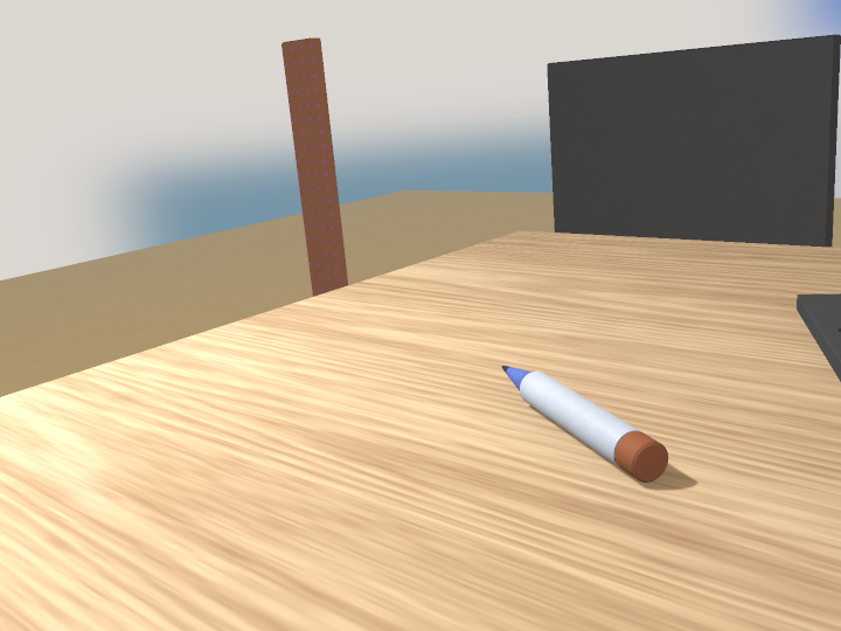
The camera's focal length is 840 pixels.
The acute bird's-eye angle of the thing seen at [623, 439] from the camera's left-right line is 70°.
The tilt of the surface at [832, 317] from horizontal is 0°.
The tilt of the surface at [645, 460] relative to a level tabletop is 90°.
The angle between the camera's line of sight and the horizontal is 15°.
